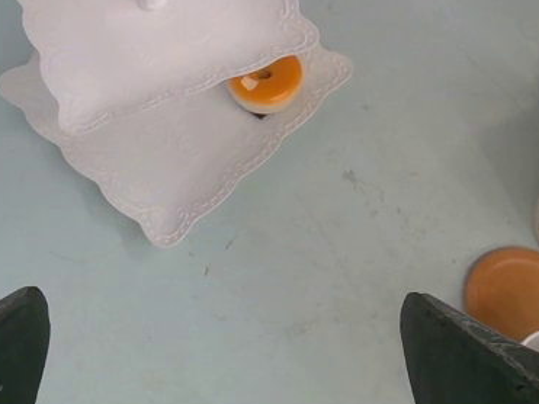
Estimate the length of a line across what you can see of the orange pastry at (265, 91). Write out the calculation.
True span: about 6.0 cm
Edges: (239, 102), (302, 76)
Apparent span = sqrt((302 - 239)^2 + (102 - 76)^2) = 68 px
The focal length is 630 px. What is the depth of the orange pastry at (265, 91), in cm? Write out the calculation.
Distance = focal length * true span / apparent span = 630 * 6.0 / 68 = 55.6 cm
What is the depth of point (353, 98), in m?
0.58
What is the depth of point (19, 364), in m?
0.13
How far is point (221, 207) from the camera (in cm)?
55.8
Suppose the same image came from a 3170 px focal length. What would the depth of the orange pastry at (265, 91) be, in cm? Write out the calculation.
Distance = focal length * true span / apparent span = 3170 * 6.0 / 68 = 279.7 cm
